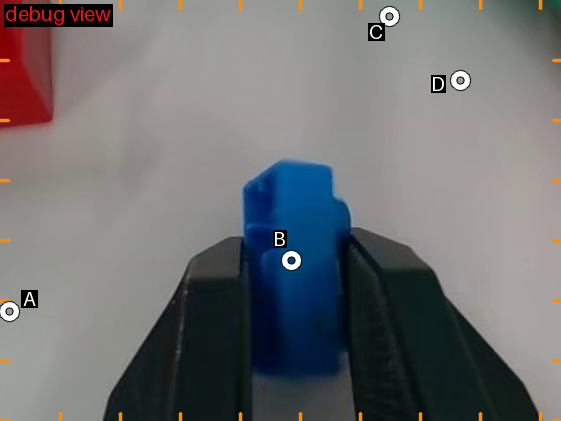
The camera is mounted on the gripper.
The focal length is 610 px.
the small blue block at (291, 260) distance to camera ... 3.5 inches
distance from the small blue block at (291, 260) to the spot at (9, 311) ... 2.0 inches
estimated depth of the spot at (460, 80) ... 4.8 inches
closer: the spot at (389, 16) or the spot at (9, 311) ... the spot at (9, 311)
